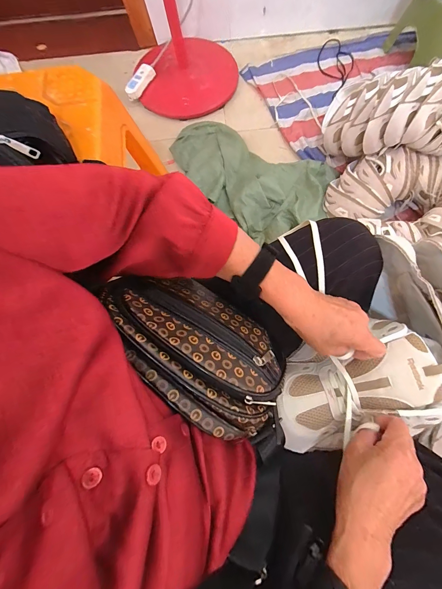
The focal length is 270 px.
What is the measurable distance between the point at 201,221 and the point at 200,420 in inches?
7.65

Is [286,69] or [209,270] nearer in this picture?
[209,270]

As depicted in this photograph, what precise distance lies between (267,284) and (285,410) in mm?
172

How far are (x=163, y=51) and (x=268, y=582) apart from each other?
62.37 inches

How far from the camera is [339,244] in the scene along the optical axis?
0.36 meters

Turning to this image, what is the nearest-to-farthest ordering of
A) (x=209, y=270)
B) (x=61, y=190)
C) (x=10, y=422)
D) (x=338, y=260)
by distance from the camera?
(x=10, y=422)
(x=61, y=190)
(x=209, y=270)
(x=338, y=260)

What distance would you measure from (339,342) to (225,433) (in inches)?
6.09

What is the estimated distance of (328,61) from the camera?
3.319ft

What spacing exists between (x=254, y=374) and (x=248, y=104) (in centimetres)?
110.9

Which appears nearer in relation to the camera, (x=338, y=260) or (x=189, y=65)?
(x=338, y=260)

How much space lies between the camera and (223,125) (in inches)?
38.59

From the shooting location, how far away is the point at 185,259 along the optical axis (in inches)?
11.75

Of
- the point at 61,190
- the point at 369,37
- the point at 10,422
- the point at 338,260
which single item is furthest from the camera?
the point at 369,37

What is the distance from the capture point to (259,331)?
341 millimetres

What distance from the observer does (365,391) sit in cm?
35.0

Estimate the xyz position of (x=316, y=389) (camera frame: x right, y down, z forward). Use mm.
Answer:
(132, 123, 365)

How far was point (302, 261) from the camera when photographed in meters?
0.37

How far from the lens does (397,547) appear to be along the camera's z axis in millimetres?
287

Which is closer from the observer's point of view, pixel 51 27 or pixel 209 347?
pixel 209 347

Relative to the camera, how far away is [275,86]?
1.02 meters

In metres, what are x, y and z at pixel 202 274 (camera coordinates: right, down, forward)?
(-0.017, -0.027, 0.325)

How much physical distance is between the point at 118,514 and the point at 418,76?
0.93 m

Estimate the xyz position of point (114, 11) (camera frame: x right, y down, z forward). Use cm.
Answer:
(-57.4, -157.5, 144.3)
